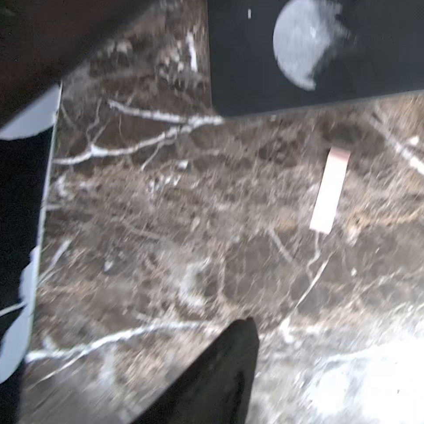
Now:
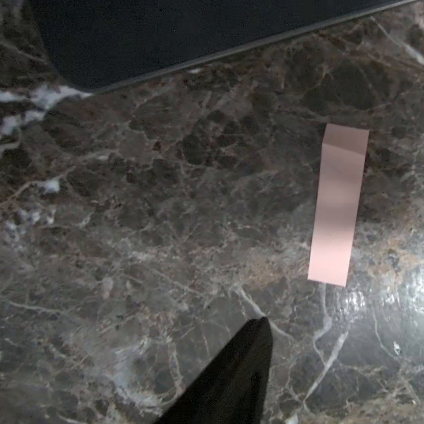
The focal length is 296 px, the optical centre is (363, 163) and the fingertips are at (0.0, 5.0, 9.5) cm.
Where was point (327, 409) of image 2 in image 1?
[309, 313]
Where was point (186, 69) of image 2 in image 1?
[270, 115]
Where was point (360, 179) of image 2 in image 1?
[343, 176]
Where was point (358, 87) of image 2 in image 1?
[348, 132]
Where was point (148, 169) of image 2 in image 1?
[238, 161]
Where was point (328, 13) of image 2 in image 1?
[338, 99]
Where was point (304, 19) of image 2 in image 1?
[328, 101]
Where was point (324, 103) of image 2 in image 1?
[331, 138]
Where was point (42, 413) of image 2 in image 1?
[123, 309]
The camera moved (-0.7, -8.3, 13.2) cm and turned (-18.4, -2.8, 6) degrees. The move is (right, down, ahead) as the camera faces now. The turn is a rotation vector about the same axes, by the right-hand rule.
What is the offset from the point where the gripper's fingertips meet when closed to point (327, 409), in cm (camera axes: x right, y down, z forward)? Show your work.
Match in image 1: (309, 313)
Lens distortion: small
Corrected for the turn = (309, 313) rotated by (18.4, 2.8, -6) degrees = (338, 210)
Parallax in y = 210 − 409 = -199 px
Pixels from centre = 210 − 163 = 47 px
Depth = (focal length × move down − pixels from centre × move ahead) / parallax = (296 × (-8.3) − 47 × 13.2) / (-199) = (-2456.8 − 620.4) / (-199) = -3077.2 / (-199) = 15.5 cm
Right of the camera ≈ -1.9 cm
Down from the camera ≈ 12.1 cm
Offset = (right, down, depth) − fingertips = (-1.9, 12.1, 15.5) − (0.0, 5.0, 9.5) = (-1.9, 7.1, 6.0) cm
If I closed now, would that point be between the fingertips? no
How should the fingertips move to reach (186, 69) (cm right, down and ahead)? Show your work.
Match in image 1: (270, 115)
Lens distortion: small
Corrected for the turn = (270, 115) rotated by (18.4, 2.8, -6) degrees = (267, 21)
Parallax in x = 267 − 186 = 81 px
Pixels from centre = 267 − 363 = -96 px
Depth = (focal length × move right − pixels from centre × move ahead) / parallax = (296 × (-0.7) − (-96) × 13.2) / 81 = (-207.2 − (-1267.2)) / 81 = 1060 / 81 = 13.1 cm
Right of the camera ≈ -7.9 cm
Down from the camera ≈ -3.9 cm
Offset = (right, down, depth) − fingertips = (-7.9, -3.9, 13.1) − (0.0, 5.0, 9.5) = (-7.9, -8.9, 3.6) cm
If I closed now, would that point be between the fingertips? no
